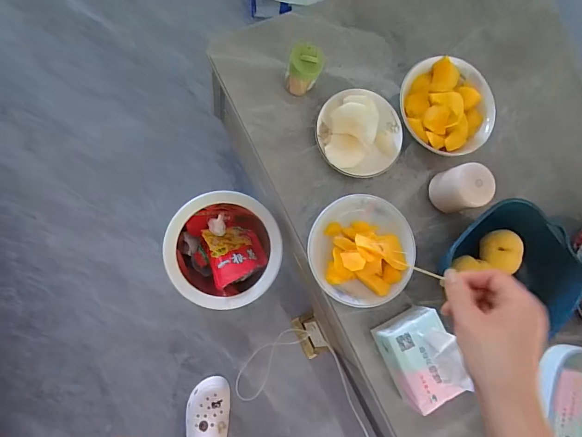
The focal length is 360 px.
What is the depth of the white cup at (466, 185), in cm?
61.1
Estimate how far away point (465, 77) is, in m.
0.604
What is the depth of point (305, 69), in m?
0.563
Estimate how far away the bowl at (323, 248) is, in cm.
59.4
